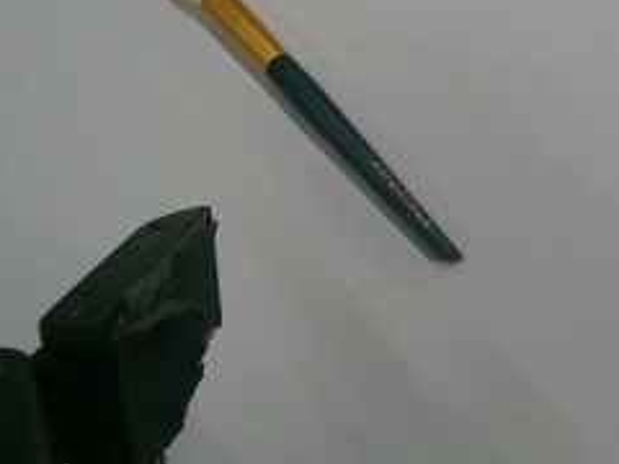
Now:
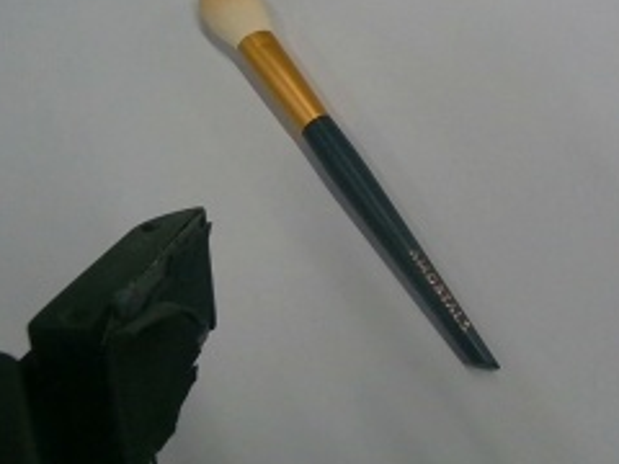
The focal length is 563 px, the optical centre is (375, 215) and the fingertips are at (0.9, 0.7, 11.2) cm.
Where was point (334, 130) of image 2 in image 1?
[295, 68]
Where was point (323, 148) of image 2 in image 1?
[286, 83]
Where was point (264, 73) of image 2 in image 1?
[224, 22]
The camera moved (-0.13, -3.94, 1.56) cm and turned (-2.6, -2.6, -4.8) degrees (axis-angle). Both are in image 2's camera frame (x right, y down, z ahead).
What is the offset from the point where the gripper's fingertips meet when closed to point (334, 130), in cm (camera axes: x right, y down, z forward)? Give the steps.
Same point in image 1: (295, 68)
Lens distortion: small
Without the rotation = (295, 68) rotated by (2.6, 2.6, 4.8) degrees = (334, 36)
Disparity in y = 36 - 130 = -94 px
Pixels from centre = 36 - 215 = -179 px
Depth = (focal length · move down - pixels from centre · move ahead) / disparity = (563 · (-3.94) - (-179) · 1.56) / (-94) = (-2218.22 - (-279.24)) / (-94) = -1938.98 / (-94) = 20.6 cm
Right of the camera = (x - centre x) · depth / focal length = (334 - 375) · 20.6 / 563 = -1.5 cm
Down from the camera = (y - centre y) · depth / focal length = (130 - 215) · 20.6 / 563 = -3.1 cm
Offset = (right, down, depth) - fingertips = (-1.5, -3.1, 20.6) - (0.9, 0.7, 11.2) = (-2.4, -3.8, 9.4) cm
Would the fingertips close on that exact spot? no
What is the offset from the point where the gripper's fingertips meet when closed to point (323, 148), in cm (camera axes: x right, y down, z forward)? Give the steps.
Same point in image 1: (286, 83)
Lens distortion: small
Without the rotation = (286, 83) rotated by (2.6, 2.6, 4.8) degrees = (324, 51)
Disparity in y = 51 - 148 = -97 px
Pixels from centre = 51 - 215 = -164 px
Depth = (focal length · move down - pixels from centre · move ahead) / disparity = (563 · (-3.94) - (-164) · 1.56) / (-97) = (-2218.22 - (-255.84)) / (-97) = -1962.38 / (-97) = 20.2 cm
Right of the camera = (x - centre x) · depth / focal length = (323 - 375) · 20.2 / 563 = -1.9 cm
Down from the camera = (y - centre y) · depth / focal length = (148 - 215) · 20.2 / 563 = -2.4 cm
Offset = (right, down, depth) - fingertips = (-1.9, -2.4, 20.2) - (0.9, 0.7, 11.2) = (-2.8, -3.1, 9.0) cm
Would the fingertips close on that exact spot? no
